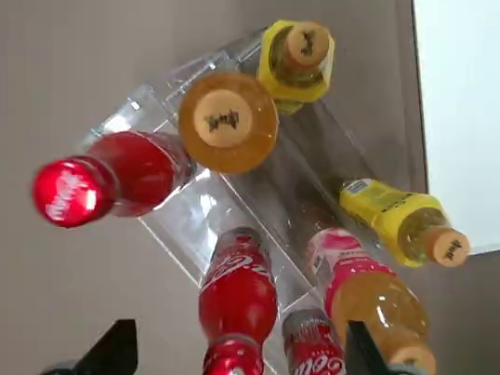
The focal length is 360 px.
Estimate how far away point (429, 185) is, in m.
0.486
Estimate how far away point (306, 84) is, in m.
0.285
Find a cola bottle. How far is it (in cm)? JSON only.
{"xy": [237, 297], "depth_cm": 20.8}
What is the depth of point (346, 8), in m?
0.442
